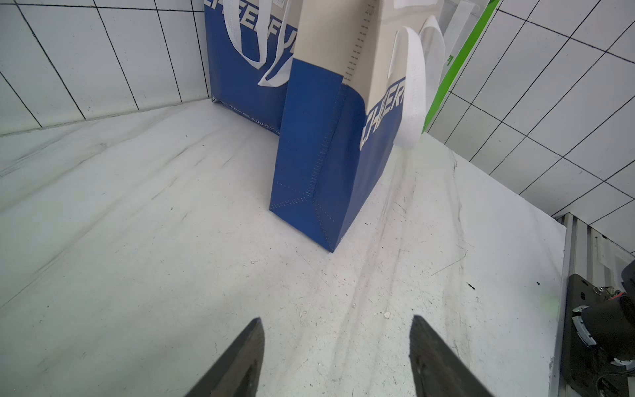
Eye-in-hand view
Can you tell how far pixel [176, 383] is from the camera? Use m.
approx. 0.193 m
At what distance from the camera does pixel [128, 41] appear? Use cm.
approx. 36.5 cm
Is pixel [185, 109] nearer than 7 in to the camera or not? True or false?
false
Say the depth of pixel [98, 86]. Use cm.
approx. 37.1 cm
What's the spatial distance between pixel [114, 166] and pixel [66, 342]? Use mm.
approx. 211 mm
